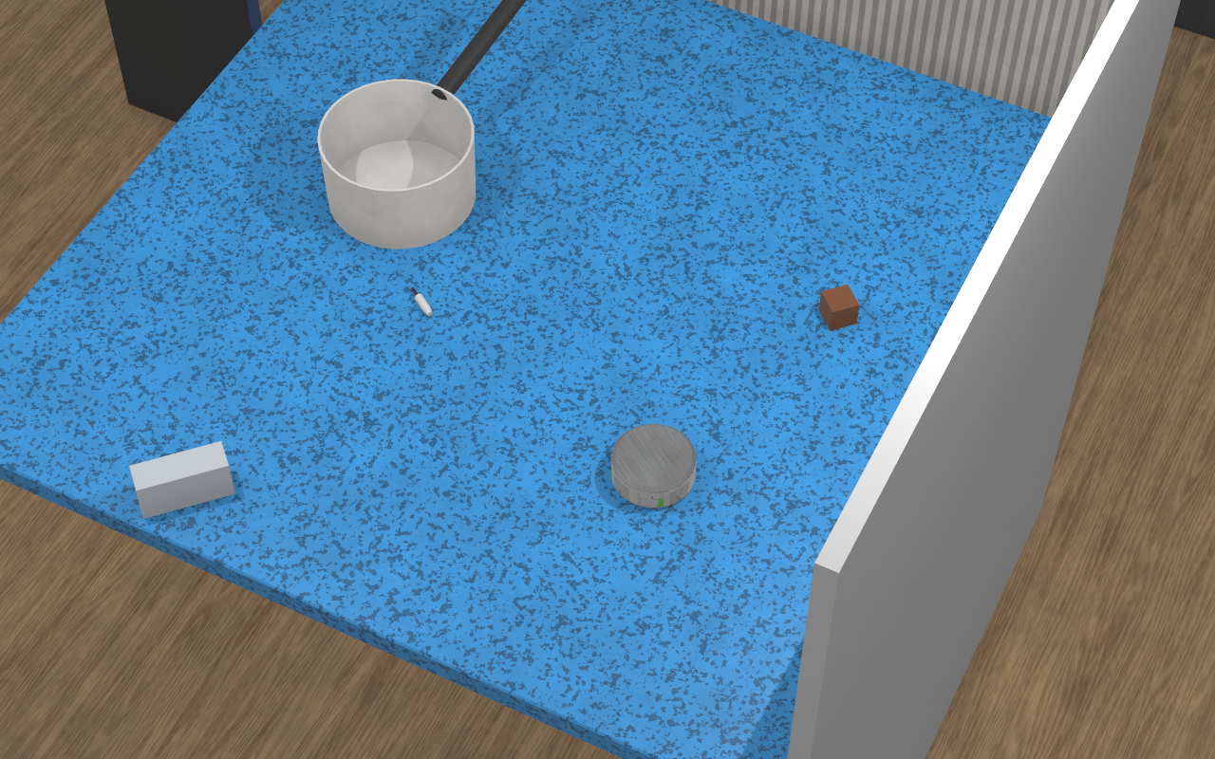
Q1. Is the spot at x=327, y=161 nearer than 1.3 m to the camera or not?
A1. no

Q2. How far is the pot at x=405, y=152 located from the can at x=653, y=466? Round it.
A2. 0.5 m

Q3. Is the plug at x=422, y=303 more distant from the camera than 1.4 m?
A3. yes

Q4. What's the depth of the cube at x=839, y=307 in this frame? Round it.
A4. 2.3 m

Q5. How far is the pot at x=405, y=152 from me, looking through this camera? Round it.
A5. 2.5 m

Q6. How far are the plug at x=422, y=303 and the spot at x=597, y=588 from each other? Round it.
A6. 0.4 m

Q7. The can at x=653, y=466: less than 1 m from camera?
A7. no

